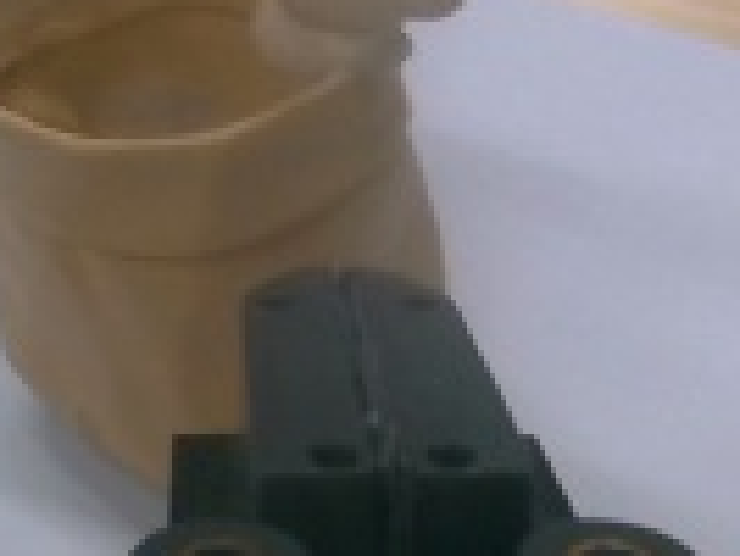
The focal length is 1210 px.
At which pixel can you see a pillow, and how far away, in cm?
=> I don't see a pillow.
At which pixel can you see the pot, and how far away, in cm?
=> x=169, y=225, 16.9 cm
